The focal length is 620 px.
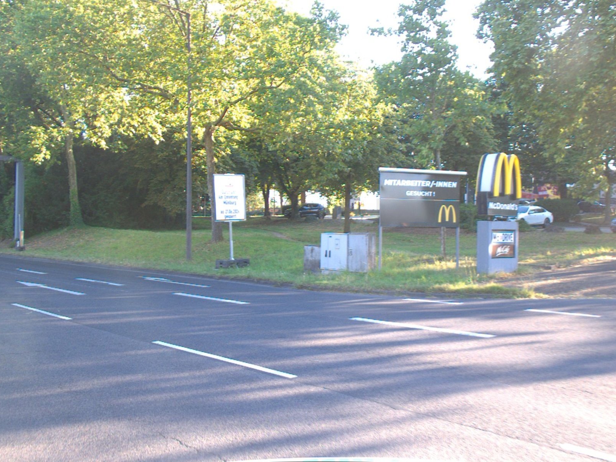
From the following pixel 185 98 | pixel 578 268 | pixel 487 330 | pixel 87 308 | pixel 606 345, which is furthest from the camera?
pixel 185 98

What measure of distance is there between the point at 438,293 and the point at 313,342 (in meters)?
7.13

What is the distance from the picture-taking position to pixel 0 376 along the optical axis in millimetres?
6777

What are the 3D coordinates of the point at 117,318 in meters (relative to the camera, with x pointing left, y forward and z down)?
(3.41, 11.21, 1.50)

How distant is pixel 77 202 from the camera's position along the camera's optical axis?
41.9 metres

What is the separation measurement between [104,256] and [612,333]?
25784 mm

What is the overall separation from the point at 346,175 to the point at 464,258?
12.9 meters

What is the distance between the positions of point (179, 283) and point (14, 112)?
1216 inches

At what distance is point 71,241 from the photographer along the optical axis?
3829cm

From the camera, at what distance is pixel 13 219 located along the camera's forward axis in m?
44.4

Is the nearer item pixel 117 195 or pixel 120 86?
pixel 120 86

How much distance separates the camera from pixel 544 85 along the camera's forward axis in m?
27.8

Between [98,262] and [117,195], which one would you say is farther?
[117,195]

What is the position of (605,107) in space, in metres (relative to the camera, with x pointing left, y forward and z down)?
(-12.47, 25.83, -4.91)

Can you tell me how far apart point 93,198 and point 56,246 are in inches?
262

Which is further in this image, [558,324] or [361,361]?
[558,324]

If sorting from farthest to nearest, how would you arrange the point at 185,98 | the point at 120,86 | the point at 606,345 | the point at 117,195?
the point at 117,195, the point at 120,86, the point at 185,98, the point at 606,345

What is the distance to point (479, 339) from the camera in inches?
351

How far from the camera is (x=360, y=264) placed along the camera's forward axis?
720 inches

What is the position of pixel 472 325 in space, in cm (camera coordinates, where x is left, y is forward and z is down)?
(-271, 1017, 147)

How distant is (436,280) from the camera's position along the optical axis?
15986mm

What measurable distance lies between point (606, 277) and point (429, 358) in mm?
11268

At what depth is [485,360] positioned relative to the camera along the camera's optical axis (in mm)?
7373
